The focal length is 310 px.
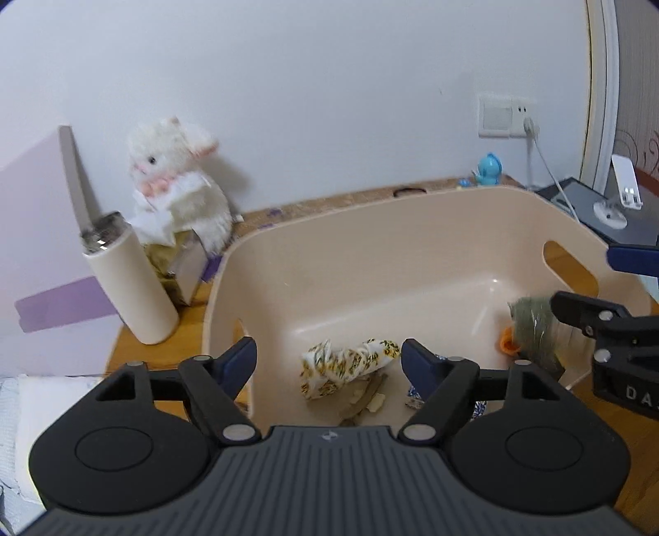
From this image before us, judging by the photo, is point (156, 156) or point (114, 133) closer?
point (156, 156)

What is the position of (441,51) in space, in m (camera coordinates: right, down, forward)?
(0.202, -0.389, 0.427)

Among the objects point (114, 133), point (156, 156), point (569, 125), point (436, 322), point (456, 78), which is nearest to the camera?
point (436, 322)

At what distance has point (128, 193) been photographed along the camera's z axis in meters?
0.49

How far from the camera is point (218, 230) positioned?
1.482 feet

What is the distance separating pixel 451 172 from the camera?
22.69 inches

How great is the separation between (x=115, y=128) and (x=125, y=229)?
310 millimetres

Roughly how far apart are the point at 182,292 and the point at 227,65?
36.0 cm

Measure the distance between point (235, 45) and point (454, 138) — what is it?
1.429 feet

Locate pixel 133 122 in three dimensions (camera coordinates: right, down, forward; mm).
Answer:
(-344, -254, 413)

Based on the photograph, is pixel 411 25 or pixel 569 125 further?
pixel 569 125

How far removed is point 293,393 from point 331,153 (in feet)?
1.36

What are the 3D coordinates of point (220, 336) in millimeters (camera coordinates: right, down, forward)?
(-67, 42, 176)

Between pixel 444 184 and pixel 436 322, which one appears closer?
pixel 436 322

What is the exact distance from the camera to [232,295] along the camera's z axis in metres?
0.22

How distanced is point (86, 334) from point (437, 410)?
0.72m

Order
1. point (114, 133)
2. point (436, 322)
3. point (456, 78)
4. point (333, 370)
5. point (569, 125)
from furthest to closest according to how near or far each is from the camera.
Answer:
point (569, 125) > point (456, 78) > point (114, 133) > point (436, 322) > point (333, 370)

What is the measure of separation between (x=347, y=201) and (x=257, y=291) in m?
0.33

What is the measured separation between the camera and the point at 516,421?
5.6 cm

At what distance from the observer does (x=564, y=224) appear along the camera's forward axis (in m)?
0.22

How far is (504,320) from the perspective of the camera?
0.910ft

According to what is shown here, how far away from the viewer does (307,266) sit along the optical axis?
0.28 metres

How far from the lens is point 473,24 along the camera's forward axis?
39.2cm
